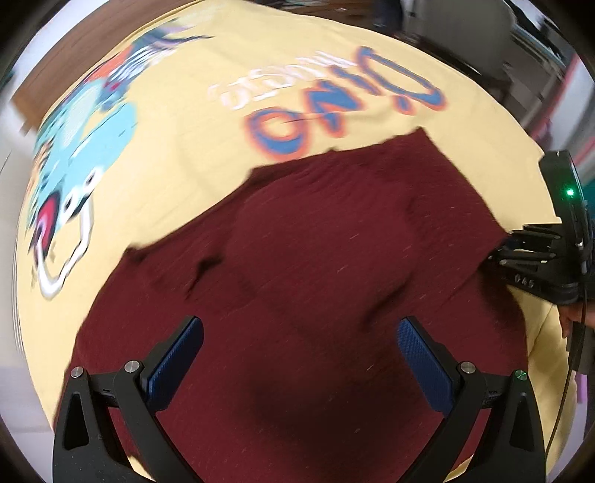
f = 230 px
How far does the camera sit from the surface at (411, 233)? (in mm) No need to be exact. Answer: It's about 195 mm away.
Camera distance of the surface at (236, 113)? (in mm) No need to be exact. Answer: Roughly 301 mm.
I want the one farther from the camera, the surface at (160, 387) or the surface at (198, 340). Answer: Probably the surface at (198, 340).
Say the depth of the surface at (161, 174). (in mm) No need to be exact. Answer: The surface at (161, 174) sits about 275 mm away.
